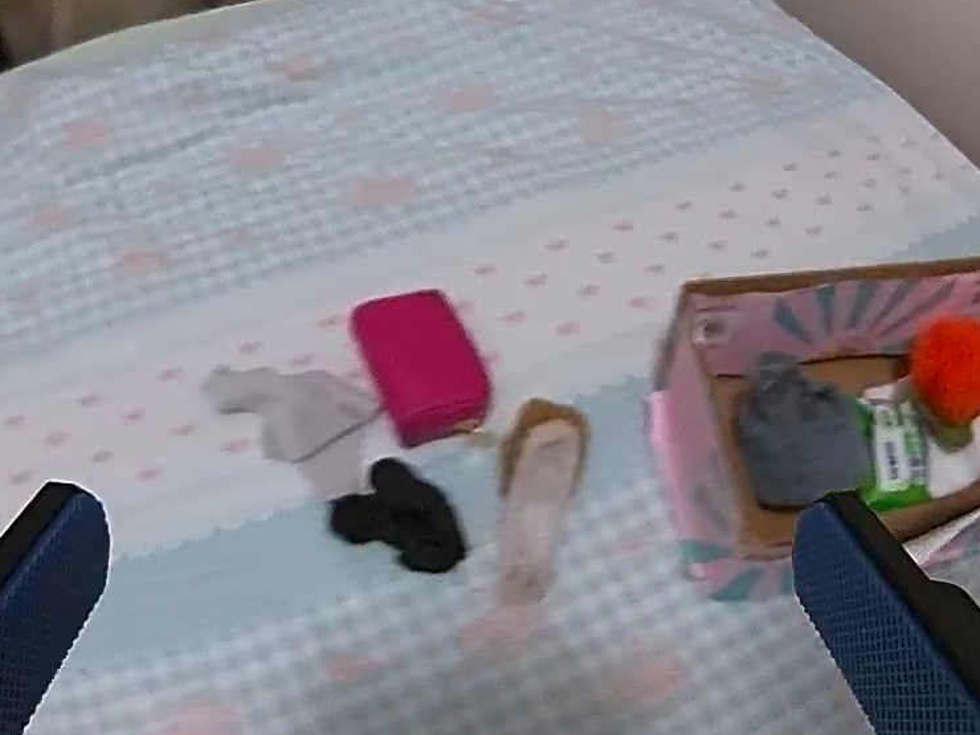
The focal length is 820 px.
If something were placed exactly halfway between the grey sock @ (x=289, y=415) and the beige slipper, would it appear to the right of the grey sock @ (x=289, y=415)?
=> yes
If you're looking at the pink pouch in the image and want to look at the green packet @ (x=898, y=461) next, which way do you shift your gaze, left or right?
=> right
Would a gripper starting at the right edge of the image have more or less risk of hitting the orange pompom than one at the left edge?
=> more
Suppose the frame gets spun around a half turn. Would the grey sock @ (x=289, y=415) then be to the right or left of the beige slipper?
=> right
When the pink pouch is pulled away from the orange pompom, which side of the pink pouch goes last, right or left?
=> right
